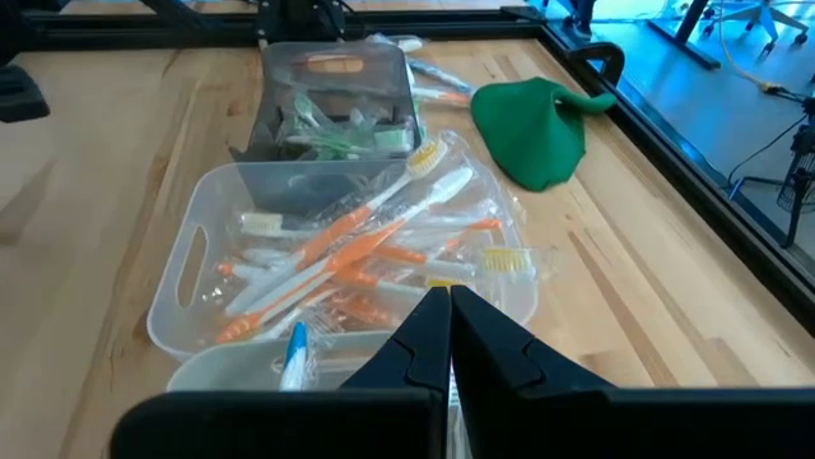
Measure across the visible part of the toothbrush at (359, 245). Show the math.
True size ~ 18.6 cm
Opposite edges: (217, 341), (471, 171)
Size in the image = sqrt((471 - 217)**2 + (341 - 171)**2) = 306 px
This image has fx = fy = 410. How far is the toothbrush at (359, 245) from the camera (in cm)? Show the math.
Depth = focal length * true size / size in the image = 410 * 18.6 / 306 = 24.9 cm
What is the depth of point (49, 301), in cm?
28.5
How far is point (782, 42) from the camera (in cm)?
309.8
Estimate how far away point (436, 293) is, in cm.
9.6
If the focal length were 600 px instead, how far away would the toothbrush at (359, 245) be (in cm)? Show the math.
Depth = focal length * true size / size in the image = 600 * 18.6 / 306 = 36.5 cm
